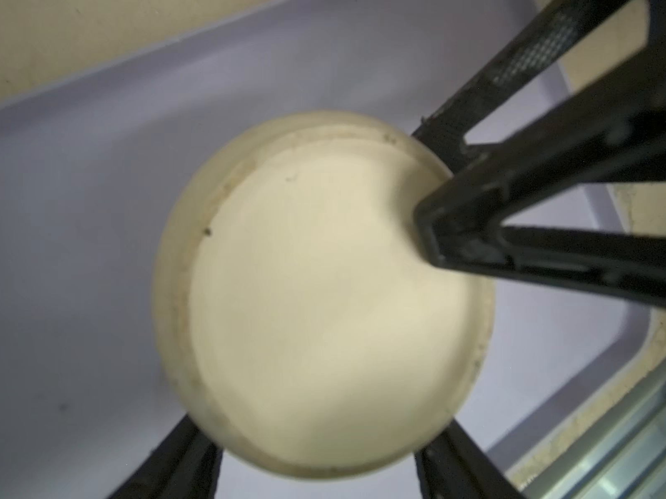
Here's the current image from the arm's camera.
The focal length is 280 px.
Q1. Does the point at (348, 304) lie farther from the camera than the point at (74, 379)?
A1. No.

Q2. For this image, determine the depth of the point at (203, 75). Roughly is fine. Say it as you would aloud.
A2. One hundred thirty-six millimetres.

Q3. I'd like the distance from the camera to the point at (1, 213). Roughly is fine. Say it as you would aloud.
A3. One hundred seventeen millimetres.

